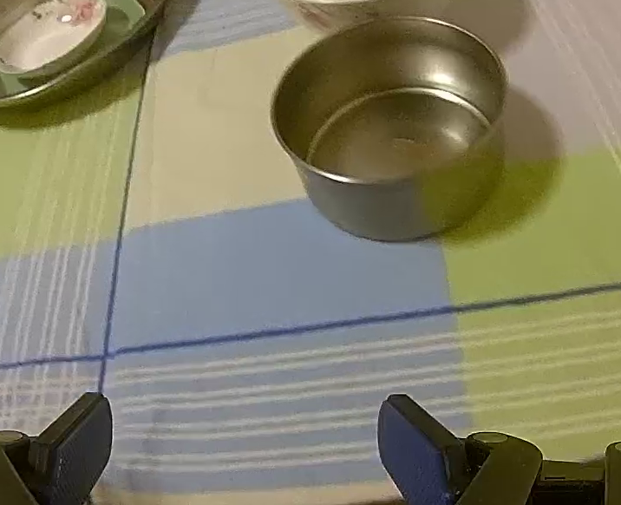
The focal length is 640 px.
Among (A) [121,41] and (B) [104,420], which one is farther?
(A) [121,41]

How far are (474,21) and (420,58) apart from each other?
3.04 inches

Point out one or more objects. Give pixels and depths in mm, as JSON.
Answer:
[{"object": "steel bowl", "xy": [389, 124], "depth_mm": 344}]

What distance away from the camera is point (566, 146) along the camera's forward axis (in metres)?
0.313

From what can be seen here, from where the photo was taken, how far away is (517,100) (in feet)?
1.106

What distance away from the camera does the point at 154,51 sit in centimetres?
44.4

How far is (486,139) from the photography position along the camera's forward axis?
0.879ft

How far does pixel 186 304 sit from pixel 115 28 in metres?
0.273

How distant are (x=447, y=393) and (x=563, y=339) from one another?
0.180ft

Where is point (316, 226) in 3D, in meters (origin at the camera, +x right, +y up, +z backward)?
(0.003, 0.013, -0.324)

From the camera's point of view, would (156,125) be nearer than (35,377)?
No

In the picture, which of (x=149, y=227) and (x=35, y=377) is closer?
(x=35, y=377)

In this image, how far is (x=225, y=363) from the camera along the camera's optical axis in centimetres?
29.4

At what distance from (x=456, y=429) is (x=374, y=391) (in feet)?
0.129

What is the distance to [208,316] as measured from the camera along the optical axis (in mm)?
310

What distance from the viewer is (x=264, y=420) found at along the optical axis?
273 millimetres

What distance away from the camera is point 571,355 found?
25.5cm

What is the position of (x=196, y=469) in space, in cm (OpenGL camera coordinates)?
(-4.8, -9.5, -26.8)
